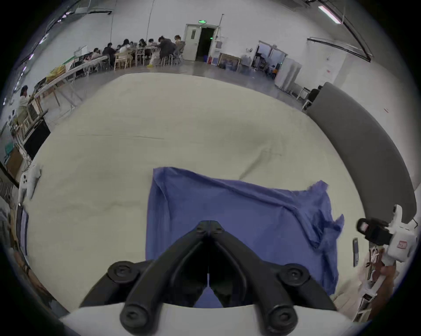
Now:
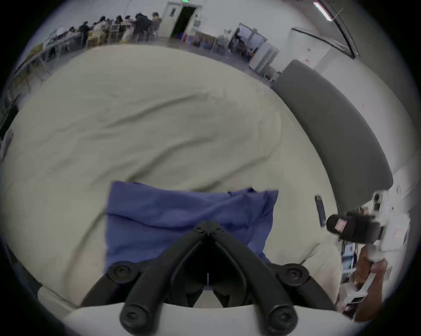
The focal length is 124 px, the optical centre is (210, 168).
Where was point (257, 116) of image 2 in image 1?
[312, 169]
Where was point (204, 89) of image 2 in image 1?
[267, 144]
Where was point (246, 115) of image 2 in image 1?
[305, 171]
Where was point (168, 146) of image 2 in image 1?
[258, 236]
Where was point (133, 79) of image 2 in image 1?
[192, 131]
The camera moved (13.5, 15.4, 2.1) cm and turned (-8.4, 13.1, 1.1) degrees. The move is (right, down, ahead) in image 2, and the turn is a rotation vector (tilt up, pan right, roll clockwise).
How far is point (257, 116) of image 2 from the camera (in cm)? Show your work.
Match in image 1: (312, 169)
Lens distortion: too large to triangulate
Depth by eye: about 49.4 cm
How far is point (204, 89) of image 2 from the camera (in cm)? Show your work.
Match in image 1: (267, 144)
Lens distortion: too large to triangulate
Depth by eye: about 43.1 cm
